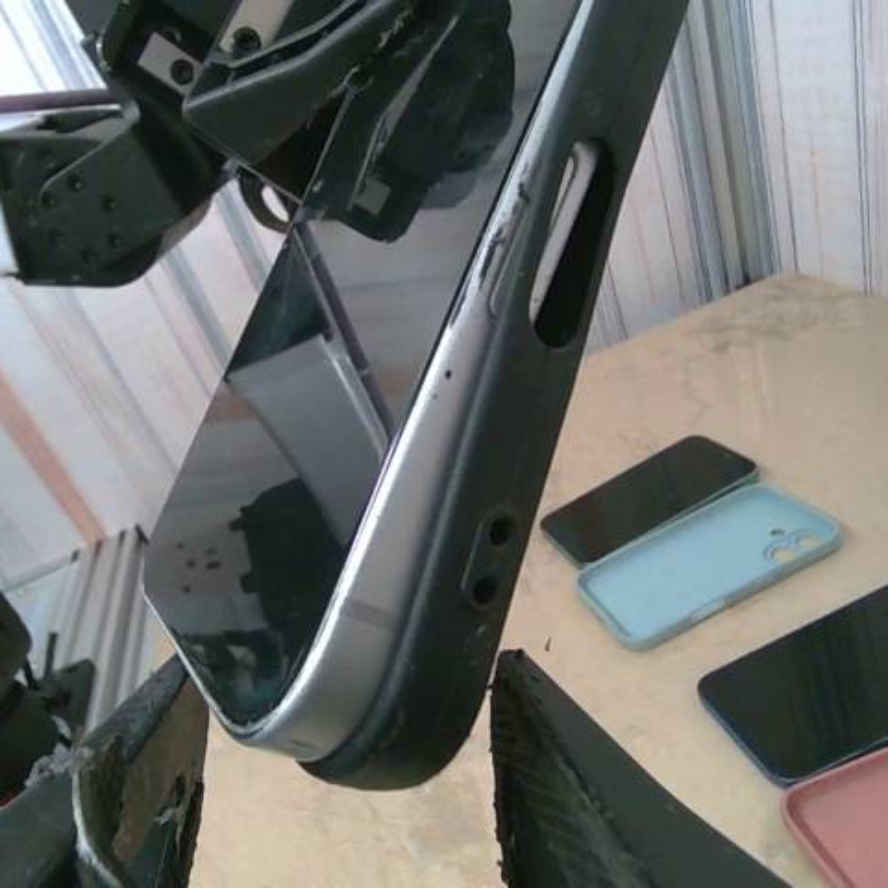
Suppose the arm on whichever side of the frame is closer handles the phone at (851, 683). Is that the left-side arm?
no
Left or right: which direction should I push the phone to widen its gap from the photo's centre line?
right
